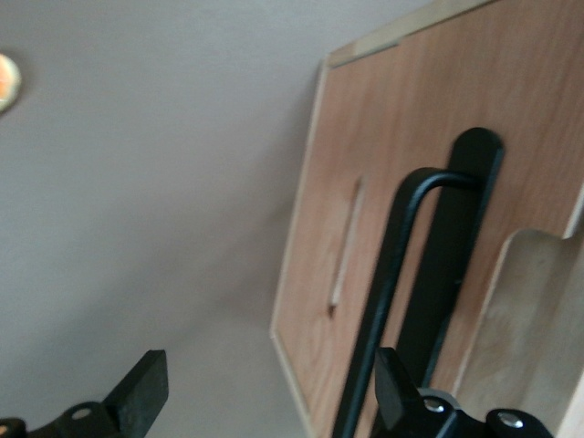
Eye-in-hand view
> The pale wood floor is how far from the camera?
I don't see any pale wood floor in this image.
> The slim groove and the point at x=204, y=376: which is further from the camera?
Probably the point at x=204, y=376.
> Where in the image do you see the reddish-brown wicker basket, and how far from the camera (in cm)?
The camera can't see the reddish-brown wicker basket from here.
